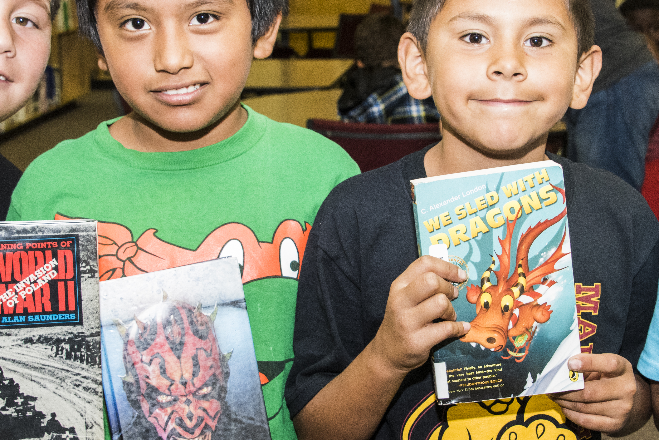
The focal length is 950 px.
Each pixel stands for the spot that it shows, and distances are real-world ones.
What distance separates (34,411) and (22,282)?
128 millimetres

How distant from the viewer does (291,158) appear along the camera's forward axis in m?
1.17

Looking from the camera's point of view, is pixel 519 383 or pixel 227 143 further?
pixel 227 143

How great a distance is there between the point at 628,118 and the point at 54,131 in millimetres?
5944

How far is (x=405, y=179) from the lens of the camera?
42.4 inches

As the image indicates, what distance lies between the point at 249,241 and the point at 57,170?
243 millimetres

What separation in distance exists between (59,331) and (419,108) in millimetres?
2315

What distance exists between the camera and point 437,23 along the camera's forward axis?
1.10m

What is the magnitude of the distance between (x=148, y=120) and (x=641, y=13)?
4.12 meters

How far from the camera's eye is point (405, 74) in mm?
1163

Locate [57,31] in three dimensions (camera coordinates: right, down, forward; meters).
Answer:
(-2.64, -1.84, 9.42)

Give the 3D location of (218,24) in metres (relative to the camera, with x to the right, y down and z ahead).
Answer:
(-0.13, -0.23, 1.12)

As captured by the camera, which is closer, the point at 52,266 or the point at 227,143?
the point at 52,266

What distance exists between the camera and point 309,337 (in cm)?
105

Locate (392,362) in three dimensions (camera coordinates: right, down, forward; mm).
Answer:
(63, 141, 936)

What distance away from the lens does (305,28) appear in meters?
8.28

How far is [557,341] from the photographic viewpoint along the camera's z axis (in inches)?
37.8

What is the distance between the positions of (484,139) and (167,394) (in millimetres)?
435

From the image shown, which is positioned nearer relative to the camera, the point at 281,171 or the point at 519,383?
the point at 519,383

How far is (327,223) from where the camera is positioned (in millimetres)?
1059

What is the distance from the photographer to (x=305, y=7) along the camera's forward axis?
36.2 feet
